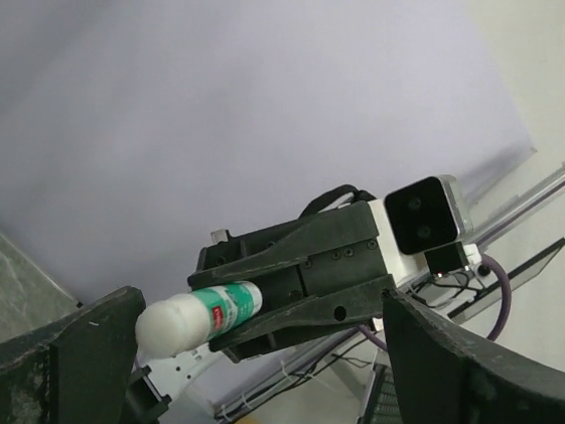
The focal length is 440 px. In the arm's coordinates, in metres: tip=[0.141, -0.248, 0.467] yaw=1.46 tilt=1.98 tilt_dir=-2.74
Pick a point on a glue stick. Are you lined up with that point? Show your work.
Glue stick: pixel (184, 319)
Going straight down, the gripper lands at: (228, 323)
Gap right in the picture ~ -0.015 m
Gap up in the picture ~ -0.022 m
Picture right, in the arm's axes = (cos(yaw), sin(yaw)) = (cos(1.46), sin(1.46)) = (0.111, 0.994)
Picture up, in the arm's axes = (-sin(yaw), cos(yaw)) = (-0.994, 0.111)
Move = gap right * picture right + gap up * picture up = -0.015 * (0.111, 0.994) + (-0.022) * (-0.994, 0.111) = (0.020, -0.017) m
New position = tip + move = (0.141, -0.248) + (0.020, -0.017) = (0.161, -0.265) m
Distance to move = sqrt(0.020**2 + (-0.017)**2) = 0.026 m
Lined up (within 0.02 m)? 0.026 >= 0.02, so no
